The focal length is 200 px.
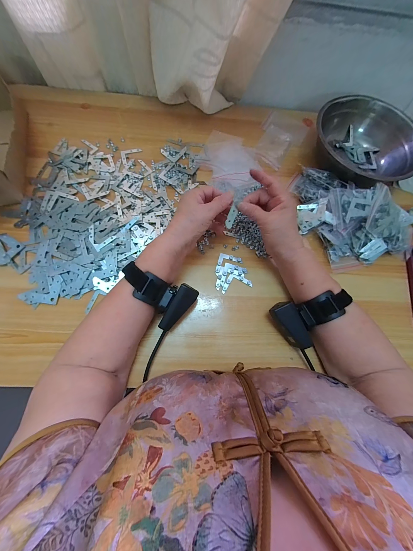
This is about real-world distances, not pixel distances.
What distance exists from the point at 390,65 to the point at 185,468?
747 millimetres

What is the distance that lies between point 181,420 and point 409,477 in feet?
0.53

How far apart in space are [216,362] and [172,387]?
0.13m

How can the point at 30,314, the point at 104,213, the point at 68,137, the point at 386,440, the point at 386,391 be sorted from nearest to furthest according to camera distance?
the point at 386,440, the point at 386,391, the point at 30,314, the point at 104,213, the point at 68,137

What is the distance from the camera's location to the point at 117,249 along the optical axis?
34.1 cm

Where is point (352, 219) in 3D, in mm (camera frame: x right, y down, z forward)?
(263, -101, 366)

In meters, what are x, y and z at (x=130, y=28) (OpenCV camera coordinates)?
(-0.132, -0.432, 0.354)

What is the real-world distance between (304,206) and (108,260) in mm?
367

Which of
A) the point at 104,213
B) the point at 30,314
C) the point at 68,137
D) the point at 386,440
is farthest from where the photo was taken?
the point at 68,137

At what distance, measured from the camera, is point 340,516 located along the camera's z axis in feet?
0.37

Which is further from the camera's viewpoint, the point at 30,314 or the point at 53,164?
the point at 53,164

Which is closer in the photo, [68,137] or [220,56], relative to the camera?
[220,56]

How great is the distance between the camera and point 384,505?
0.12 meters

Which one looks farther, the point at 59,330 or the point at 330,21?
the point at 330,21

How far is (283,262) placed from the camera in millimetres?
305

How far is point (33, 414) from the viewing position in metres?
0.19

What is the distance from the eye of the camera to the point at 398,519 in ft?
0.38

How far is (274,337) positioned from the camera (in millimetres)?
323

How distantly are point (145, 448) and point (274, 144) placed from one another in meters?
0.54

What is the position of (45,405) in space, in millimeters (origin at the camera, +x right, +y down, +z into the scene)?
(-152, 122, 191)

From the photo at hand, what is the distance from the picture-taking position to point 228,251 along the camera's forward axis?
365mm

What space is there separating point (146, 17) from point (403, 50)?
496 mm

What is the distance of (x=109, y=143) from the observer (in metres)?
0.43
